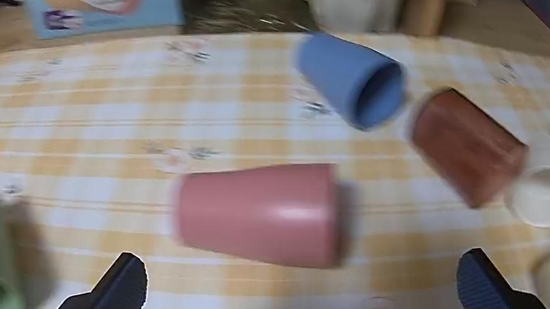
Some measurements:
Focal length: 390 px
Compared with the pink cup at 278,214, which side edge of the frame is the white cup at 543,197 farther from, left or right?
left
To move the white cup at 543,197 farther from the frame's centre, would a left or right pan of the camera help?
left
